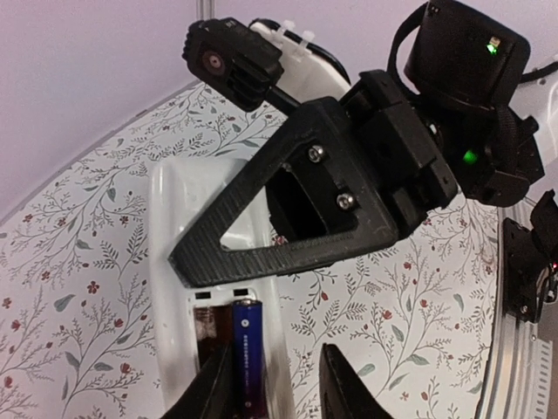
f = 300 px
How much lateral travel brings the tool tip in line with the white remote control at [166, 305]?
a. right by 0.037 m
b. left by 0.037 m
b

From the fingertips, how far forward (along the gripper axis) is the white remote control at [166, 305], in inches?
0.3 in.

